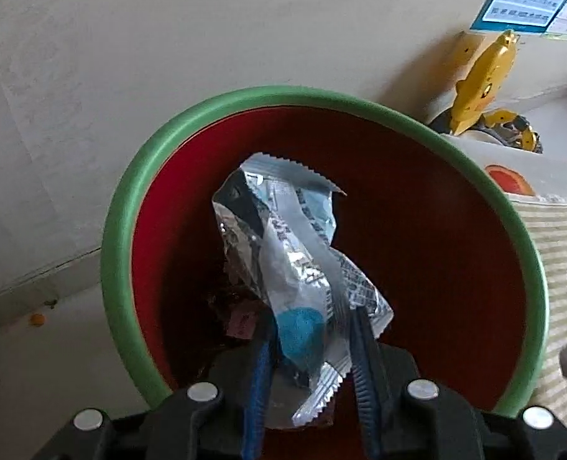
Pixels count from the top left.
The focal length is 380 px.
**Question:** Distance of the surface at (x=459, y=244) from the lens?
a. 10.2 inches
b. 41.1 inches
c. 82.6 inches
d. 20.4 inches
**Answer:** a.

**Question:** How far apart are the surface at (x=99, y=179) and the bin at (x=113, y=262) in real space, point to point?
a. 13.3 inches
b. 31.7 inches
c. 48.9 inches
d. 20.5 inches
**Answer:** a.

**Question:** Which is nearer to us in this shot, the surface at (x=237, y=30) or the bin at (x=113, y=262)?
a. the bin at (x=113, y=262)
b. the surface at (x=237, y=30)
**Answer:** a.

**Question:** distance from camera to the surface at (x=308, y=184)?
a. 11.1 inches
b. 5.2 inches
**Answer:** b.

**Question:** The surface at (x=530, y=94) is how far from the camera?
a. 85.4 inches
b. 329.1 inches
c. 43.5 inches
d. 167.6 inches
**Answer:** c.

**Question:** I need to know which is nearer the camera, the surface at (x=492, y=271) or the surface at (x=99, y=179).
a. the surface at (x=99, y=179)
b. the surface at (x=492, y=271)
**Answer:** b.

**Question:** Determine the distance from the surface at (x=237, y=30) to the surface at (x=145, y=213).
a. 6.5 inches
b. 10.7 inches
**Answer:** b.

